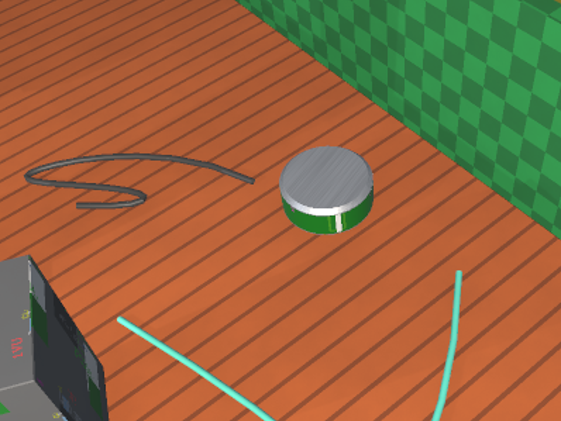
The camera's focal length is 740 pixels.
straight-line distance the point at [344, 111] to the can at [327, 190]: 14.5cm
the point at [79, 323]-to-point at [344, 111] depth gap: 13.3cm
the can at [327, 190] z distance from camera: 66.0cm
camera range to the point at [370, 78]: 82.6cm
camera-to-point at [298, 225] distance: 67.4cm
